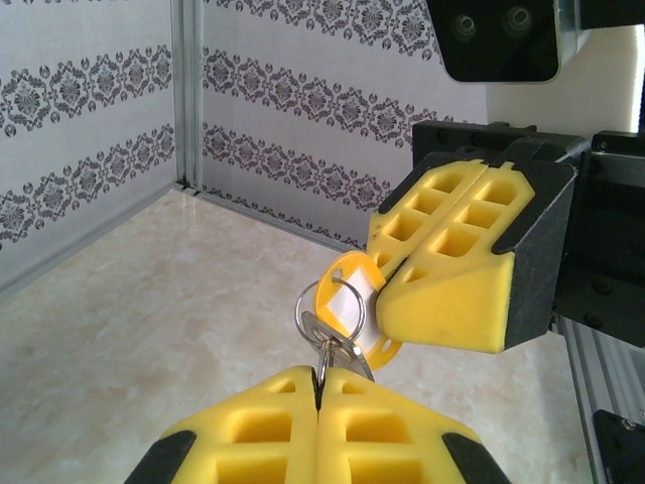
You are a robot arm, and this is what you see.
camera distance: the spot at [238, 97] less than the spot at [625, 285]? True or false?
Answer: false
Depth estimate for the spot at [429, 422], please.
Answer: It's about 6.7 cm away.
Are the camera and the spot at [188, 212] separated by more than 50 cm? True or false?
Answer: true
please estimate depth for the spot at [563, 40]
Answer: About 11.6 cm.
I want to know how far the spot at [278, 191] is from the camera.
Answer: The camera is 76.5 cm from the spot at [278, 191].
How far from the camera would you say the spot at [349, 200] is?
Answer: Roughly 71.9 cm from the viewpoint.
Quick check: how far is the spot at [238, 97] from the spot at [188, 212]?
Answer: Best guess: 21.8 cm.
